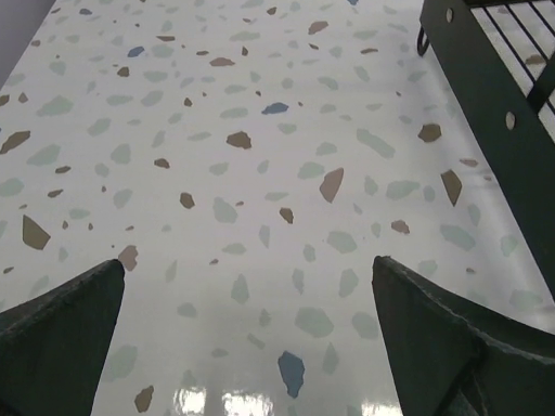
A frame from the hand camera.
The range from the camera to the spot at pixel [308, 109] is 30.6 cm.
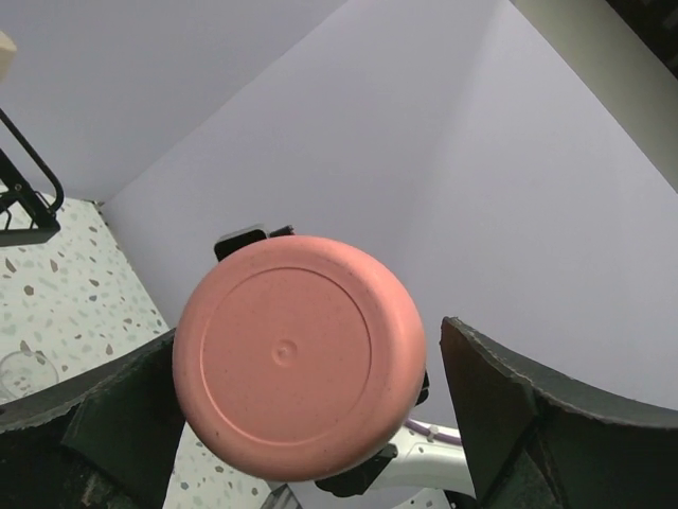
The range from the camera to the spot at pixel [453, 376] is 13.1 cm.
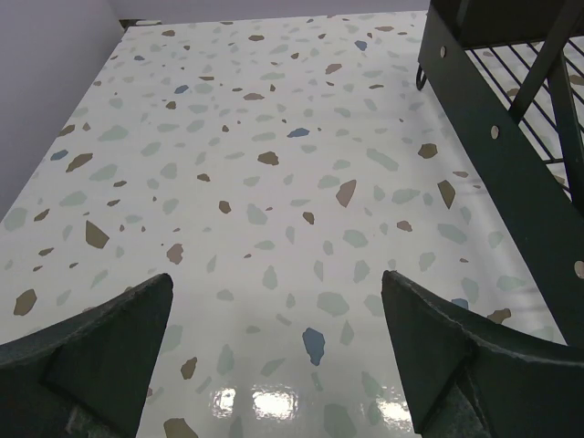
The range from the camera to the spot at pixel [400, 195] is 26.4 cm.
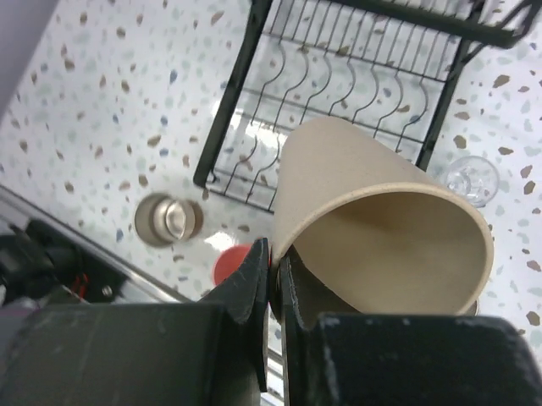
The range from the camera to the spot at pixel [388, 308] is 15.7 cm.
